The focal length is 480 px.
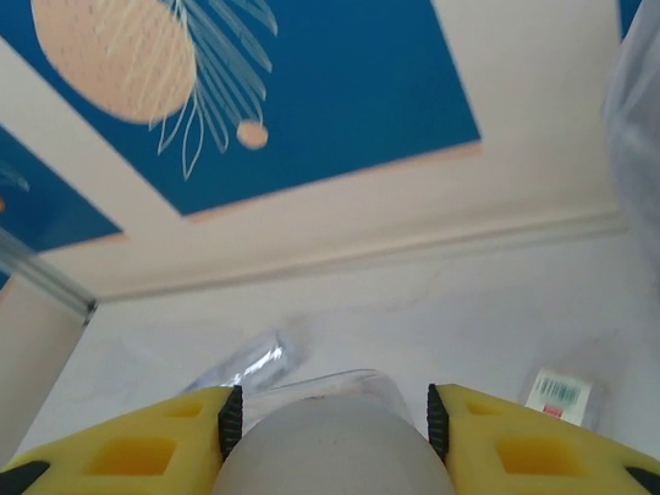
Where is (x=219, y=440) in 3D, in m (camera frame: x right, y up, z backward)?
(-0.017, -0.030, -0.075)

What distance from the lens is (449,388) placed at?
0.294 feet

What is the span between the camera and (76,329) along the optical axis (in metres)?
0.934

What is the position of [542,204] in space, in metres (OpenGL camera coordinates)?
(0.231, 0.047, -0.522)

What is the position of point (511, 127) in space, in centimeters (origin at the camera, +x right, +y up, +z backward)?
(17.2, 11.4, -45.4)

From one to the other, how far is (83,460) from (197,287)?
736 mm

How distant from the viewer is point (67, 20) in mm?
454

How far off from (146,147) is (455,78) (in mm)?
366

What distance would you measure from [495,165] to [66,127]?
1.641ft

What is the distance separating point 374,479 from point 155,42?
0.481m

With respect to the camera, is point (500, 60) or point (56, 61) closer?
point (500, 60)

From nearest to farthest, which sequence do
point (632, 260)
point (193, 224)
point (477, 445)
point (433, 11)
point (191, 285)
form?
point (477, 445) < point (433, 11) < point (632, 260) < point (193, 224) < point (191, 285)

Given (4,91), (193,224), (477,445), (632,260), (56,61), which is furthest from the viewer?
(193,224)

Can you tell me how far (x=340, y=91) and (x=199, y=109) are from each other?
0.159 meters

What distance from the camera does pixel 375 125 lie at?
1.585 feet

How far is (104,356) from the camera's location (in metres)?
0.781

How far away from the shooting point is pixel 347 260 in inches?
25.44

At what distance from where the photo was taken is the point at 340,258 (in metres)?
0.656

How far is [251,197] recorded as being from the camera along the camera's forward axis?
608 millimetres

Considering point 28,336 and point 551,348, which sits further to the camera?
point 28,336

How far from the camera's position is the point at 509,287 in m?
0.505

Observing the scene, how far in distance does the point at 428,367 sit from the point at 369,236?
19.4 cm
